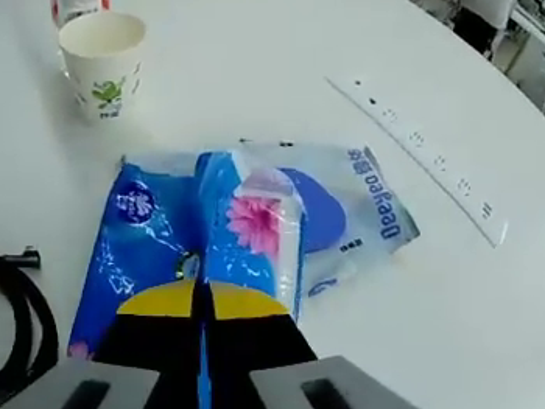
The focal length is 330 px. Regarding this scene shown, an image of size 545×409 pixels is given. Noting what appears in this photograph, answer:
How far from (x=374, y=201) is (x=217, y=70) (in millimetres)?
212

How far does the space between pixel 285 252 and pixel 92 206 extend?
0.501ft

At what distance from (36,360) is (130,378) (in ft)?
0.462

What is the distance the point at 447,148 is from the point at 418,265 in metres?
0.188

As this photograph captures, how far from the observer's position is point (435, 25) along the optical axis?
688mm

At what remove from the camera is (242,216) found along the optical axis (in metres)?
0.134

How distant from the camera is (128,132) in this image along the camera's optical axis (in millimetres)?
254

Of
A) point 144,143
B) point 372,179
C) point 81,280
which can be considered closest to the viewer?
point 81,280

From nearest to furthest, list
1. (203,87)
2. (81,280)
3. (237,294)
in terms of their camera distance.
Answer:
(237,294)
(81,280)
(203,87)

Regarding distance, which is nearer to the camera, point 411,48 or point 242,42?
point 242,42

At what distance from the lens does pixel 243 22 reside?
1.339 ft

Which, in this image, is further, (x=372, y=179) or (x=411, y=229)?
(x=372, y=179)

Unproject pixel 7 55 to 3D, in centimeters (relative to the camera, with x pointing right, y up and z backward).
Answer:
(-29.9, 16.1, -25.5)

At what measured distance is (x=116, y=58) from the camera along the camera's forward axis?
19.2 centimetres

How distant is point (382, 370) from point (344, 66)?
36.6cm

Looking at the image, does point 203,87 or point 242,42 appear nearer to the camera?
point 203,87

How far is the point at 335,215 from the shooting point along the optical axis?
25.6 cm

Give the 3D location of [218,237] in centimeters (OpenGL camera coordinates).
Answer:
(-2.1, -1.3, -12.8)

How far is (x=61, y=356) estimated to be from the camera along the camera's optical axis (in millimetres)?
153

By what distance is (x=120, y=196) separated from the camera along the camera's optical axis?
17.9 cm

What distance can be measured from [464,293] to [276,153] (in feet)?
0.741

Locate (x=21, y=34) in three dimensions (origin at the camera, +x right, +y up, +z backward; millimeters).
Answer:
(-308, 202, -279)

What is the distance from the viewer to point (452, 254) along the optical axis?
28.9cm
